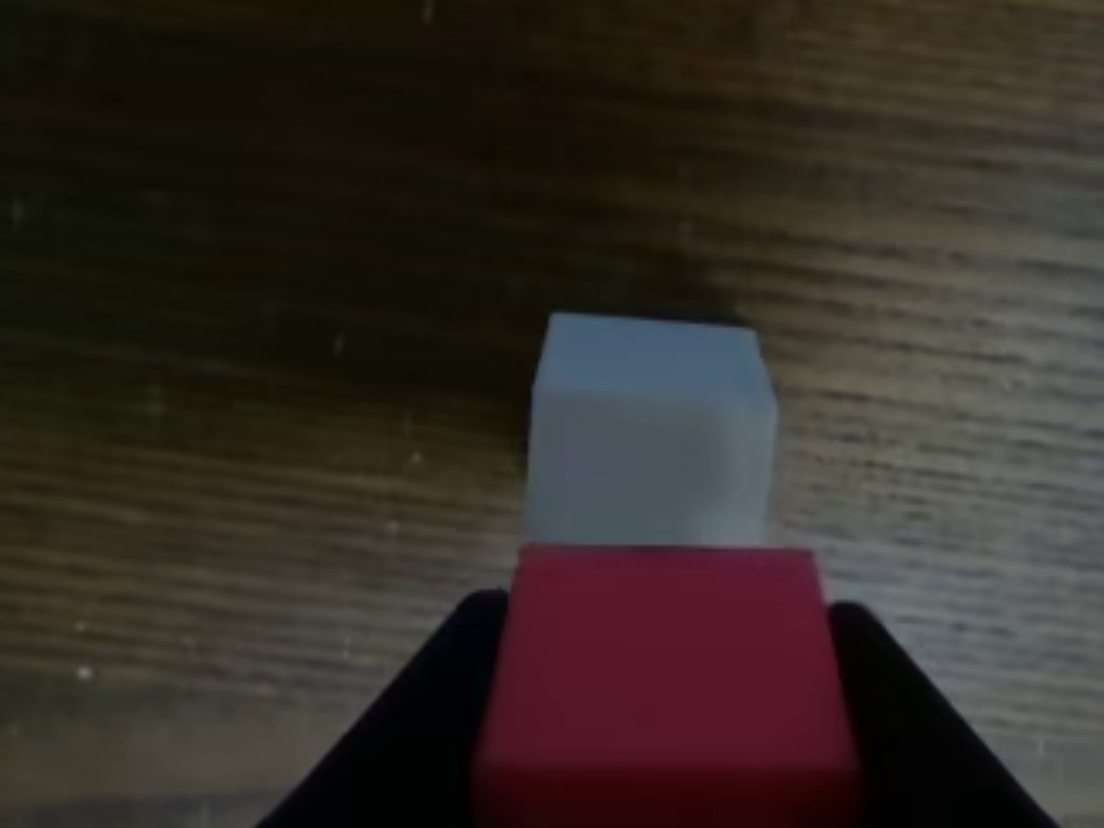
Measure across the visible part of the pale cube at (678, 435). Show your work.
True span ≈ 2.6 cm
Endpoints: (529, 426), (773, 442)
Span in pixels = √((773 - 529)² + (442 - 426)²) = 245 px
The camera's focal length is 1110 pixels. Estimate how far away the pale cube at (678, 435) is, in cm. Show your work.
Distance from the camera = focal length · true span / span in pixels = 1110 · 2.6 / 245 = 11.8 cm
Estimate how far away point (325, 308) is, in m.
0.139
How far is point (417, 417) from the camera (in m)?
0.142
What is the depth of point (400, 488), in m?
0.144
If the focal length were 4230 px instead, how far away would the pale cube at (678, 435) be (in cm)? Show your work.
Distance from the camera = focal length · true span / span in pixels = 4230 · 2.6 / 245 = 44.9 cm
